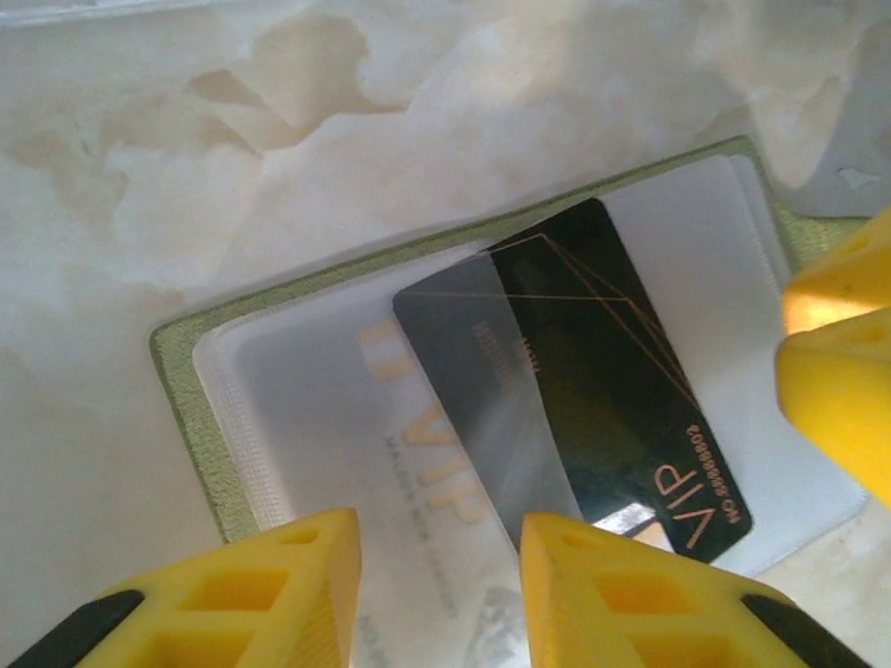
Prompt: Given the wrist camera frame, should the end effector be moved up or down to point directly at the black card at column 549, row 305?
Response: Up

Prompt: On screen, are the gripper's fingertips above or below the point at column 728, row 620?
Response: Above

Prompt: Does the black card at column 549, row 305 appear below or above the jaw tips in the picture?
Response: Above

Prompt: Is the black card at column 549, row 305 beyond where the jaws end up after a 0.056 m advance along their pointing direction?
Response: No

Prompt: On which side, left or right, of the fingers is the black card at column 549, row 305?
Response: Right

